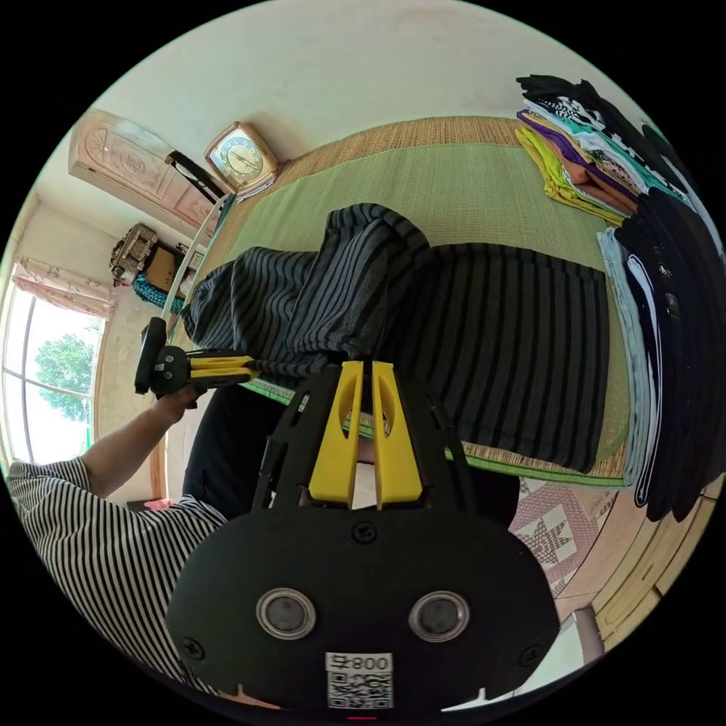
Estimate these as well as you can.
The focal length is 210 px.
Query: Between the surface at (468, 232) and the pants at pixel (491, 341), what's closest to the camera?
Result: The pants at pixel (491, 341).
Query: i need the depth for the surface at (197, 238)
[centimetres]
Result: 77.3 centimetres.
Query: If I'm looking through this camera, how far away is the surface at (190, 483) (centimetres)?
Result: 32.1 centimetres.
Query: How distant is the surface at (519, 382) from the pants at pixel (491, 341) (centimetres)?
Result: 6.6 centimetres.
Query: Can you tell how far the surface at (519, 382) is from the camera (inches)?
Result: 9.3 inches.
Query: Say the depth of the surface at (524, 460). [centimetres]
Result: 22.3 centimetres.
